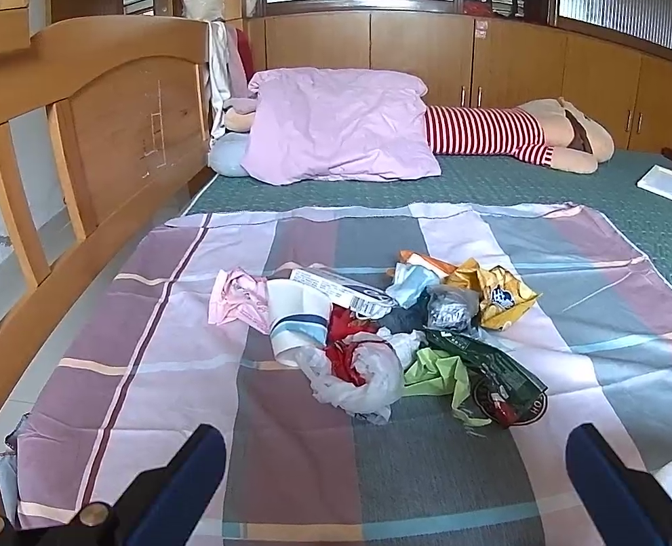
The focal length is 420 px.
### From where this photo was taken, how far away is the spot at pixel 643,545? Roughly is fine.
2 in.

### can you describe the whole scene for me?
a pile of crumpled wrappers, plastic bags and other packaging sits on a plaid cloth spread over a bed. behind it there's a pink pillow and a big plush toy in red and white stripes lying on a green sheet, with wooden cabinets along the back. a wooden bed frame runs along the left, and two dark gripper fingers poke in at the bottom.

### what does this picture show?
a gripper facing a small heap of mixed wrappers and plastic bags on a bed covered with a plaid cloth.

